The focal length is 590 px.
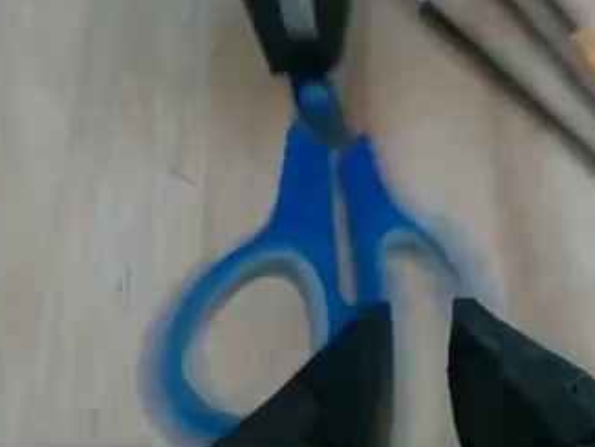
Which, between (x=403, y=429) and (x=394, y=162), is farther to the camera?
(x=394, y=162)

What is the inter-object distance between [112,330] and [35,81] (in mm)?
96

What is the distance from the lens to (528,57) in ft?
0.67

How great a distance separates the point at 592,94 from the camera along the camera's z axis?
0.20m

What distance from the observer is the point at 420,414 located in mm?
164

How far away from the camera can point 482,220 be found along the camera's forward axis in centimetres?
18.4

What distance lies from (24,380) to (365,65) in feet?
0.48

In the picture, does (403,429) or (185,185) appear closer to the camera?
(403,429)

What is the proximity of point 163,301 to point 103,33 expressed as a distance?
4.10 inches

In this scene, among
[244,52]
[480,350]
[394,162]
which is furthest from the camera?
[244,52]

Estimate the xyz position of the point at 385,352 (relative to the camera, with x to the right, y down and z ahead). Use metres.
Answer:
(0.013, 0.018, 0.084)

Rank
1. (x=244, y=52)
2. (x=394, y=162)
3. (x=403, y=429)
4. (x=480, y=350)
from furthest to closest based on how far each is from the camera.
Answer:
(x=244, y=52) → (x=394, y=162) → (x=403, y=429) → (x=480, y=350)

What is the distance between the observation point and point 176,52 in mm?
216

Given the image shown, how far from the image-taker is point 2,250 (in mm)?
193

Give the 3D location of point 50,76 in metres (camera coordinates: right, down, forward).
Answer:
(-0.086, -0.052, 0.216)

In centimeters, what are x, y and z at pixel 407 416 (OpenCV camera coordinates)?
(3.1, 5.4, 16.5)

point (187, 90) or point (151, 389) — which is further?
point (187, 90)

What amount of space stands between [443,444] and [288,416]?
11.2cm

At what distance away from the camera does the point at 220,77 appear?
0.21m

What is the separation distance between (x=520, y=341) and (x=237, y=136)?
13.8 cm

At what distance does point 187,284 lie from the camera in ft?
0.60

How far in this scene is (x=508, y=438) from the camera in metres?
0.07

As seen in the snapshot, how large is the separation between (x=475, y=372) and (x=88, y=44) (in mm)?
189
